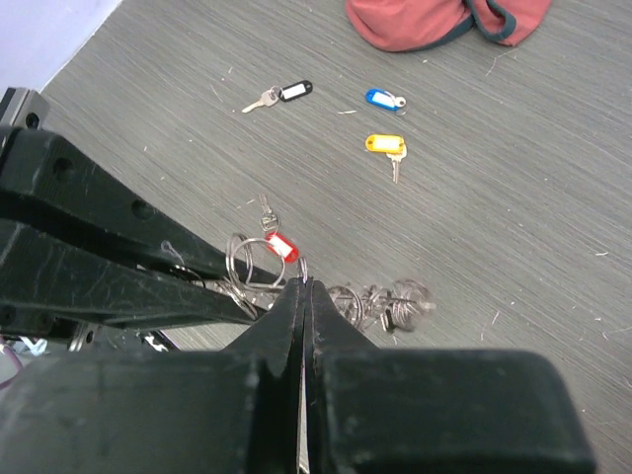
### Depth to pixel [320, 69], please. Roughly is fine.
21 in

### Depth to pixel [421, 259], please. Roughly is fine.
18 in

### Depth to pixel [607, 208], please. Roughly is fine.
17 in

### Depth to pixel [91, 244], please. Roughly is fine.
6 in

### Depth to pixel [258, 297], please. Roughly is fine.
7 in

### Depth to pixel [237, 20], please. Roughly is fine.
23 in

